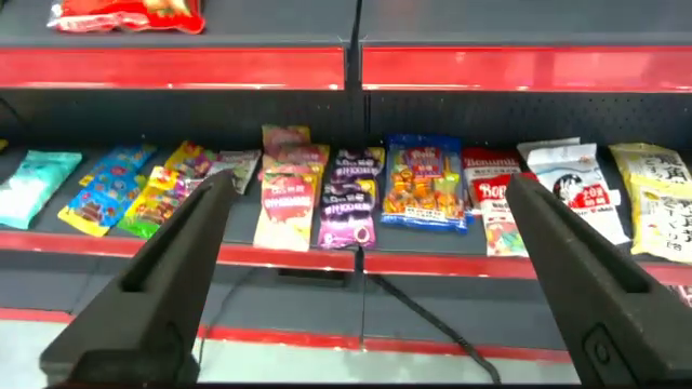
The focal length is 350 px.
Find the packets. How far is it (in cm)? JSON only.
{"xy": [346, 195], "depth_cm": 72.0}
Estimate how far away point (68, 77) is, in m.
0.388
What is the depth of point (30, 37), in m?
0.374
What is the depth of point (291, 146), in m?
0.808
